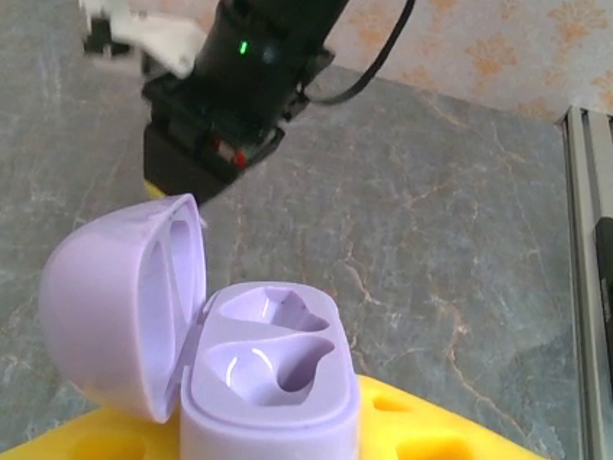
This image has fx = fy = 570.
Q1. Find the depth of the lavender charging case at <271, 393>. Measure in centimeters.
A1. 7.0cm

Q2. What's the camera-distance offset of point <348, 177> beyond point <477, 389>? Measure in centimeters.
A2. 14.2cm

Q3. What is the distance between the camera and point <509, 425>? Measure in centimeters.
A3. 35.3cm

